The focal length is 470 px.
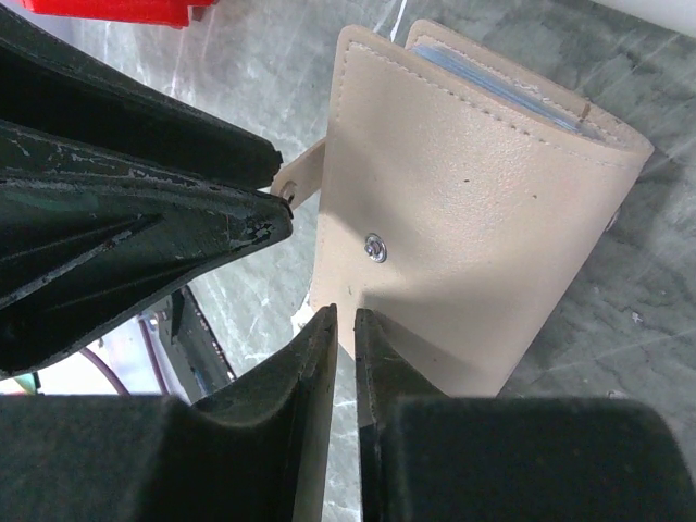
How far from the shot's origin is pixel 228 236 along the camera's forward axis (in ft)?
0.413

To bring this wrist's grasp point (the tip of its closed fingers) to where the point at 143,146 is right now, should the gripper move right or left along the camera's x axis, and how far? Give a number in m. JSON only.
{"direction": "left", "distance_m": 0.054}

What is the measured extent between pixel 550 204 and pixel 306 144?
0.127 m

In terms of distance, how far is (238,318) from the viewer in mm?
312

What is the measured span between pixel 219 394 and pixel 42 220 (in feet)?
0.198

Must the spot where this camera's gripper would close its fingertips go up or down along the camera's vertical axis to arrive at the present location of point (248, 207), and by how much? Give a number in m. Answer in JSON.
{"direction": "up", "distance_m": 0.032}

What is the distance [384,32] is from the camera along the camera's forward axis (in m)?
0.150

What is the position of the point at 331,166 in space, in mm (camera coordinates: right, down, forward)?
(-5, -27, 136)

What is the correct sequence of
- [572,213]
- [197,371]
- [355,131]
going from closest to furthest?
[572,213]
[355,131]
[197,371]

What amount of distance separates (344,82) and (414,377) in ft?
0.251

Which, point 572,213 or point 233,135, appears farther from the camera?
point 233,135

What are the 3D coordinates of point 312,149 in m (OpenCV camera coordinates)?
(-0.011, -0.033, 0.142)

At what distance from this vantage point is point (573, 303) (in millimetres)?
117

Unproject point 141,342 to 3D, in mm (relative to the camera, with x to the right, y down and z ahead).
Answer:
(-241, 95, 559)

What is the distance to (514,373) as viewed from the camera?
137 millimetres

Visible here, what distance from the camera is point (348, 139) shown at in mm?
128

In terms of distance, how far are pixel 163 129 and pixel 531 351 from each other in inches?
4.60

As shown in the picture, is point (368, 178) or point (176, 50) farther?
point (176, 50)

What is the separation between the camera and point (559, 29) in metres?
0.105

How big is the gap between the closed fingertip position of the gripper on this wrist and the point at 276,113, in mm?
112

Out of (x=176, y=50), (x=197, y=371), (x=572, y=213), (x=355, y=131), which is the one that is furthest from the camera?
(x=197, y=371)

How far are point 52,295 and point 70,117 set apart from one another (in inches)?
1.76

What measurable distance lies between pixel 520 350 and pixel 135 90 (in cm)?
11.6

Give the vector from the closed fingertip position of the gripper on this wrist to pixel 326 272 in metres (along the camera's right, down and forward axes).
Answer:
(-0.006, -0.014, 0.007)

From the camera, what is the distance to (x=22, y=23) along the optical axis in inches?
4.35

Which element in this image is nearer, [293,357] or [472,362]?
[293,357]

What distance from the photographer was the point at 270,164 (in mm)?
143
